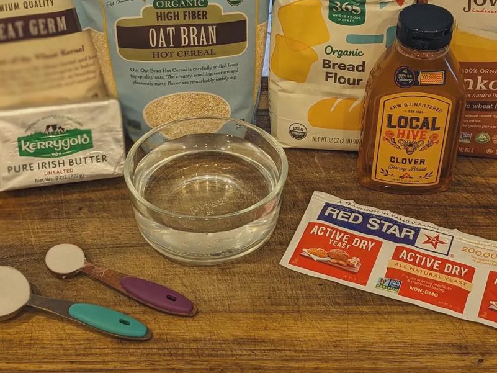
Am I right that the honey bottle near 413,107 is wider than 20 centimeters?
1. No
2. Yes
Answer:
1. No
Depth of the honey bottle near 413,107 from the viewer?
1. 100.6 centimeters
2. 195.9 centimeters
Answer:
1. 100.6 centimeters
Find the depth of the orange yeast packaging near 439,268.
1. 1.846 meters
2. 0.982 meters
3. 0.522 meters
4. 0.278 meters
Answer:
2. 0.982 meters
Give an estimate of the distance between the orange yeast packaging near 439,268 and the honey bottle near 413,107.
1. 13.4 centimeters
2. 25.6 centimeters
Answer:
1. 13.4 centimeters
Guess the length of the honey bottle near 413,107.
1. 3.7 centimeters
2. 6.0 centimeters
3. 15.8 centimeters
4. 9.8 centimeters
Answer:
3. 15.8 centimeters
